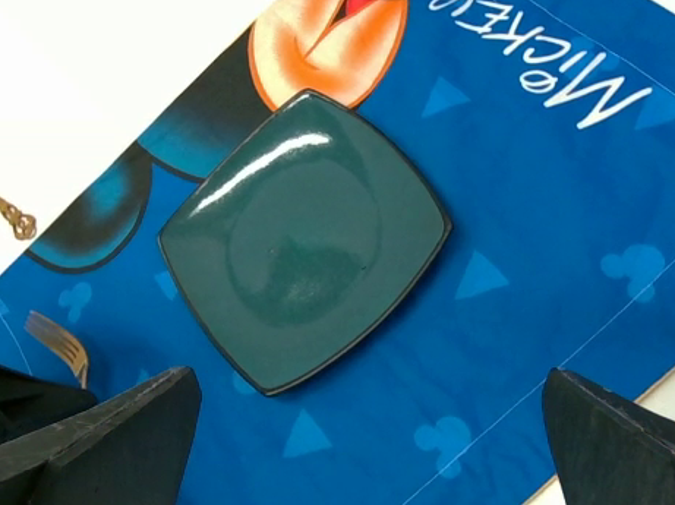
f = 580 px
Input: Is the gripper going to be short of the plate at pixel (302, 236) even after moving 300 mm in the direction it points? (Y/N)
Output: N
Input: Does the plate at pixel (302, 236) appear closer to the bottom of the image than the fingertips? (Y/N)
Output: N
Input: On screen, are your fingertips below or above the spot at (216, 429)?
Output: above
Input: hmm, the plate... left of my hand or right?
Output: left
